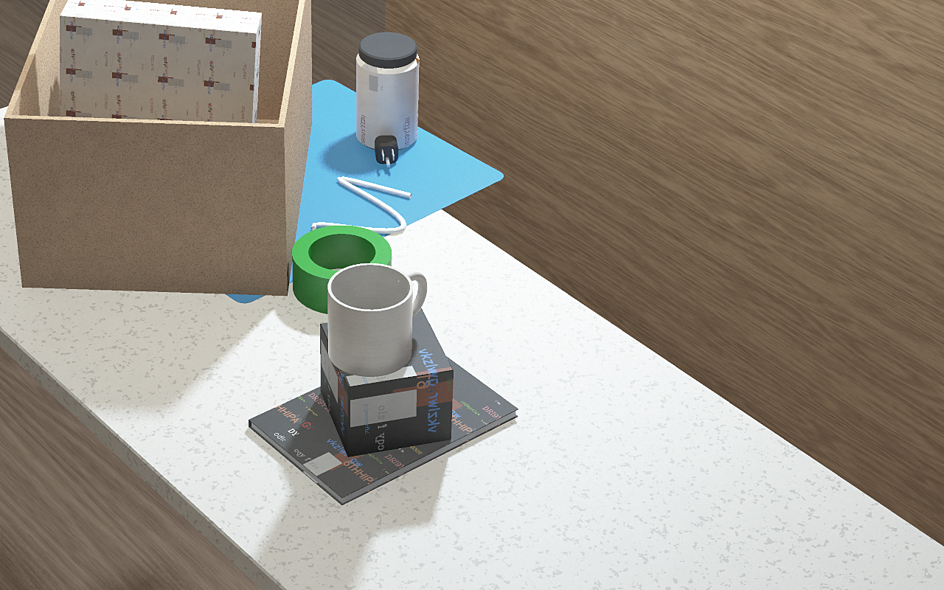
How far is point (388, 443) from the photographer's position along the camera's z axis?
208.9 centimetres

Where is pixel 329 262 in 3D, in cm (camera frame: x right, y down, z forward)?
(-16.4, -3.8, 237.3)

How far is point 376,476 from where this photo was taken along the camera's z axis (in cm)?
206.1

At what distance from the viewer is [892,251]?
241.4 centimetres

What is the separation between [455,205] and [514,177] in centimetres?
16.9

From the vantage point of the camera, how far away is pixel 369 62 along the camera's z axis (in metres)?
2.536

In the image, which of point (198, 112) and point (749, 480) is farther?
point (198, 112)

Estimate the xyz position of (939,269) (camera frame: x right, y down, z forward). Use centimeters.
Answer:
(53.8, -2.9, 236.5)

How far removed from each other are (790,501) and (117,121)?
0.815 meters

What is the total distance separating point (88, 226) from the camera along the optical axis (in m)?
2.282

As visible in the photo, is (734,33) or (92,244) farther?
(734,33)

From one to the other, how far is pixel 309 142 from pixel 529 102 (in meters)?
0.381

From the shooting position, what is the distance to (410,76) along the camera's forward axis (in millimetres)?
2550

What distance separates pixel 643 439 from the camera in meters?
2.141

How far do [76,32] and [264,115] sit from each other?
1.366ft

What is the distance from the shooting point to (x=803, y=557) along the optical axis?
1.998 metres

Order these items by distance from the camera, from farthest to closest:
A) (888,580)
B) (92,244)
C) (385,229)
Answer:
(385,229), (92,244), (888,580)
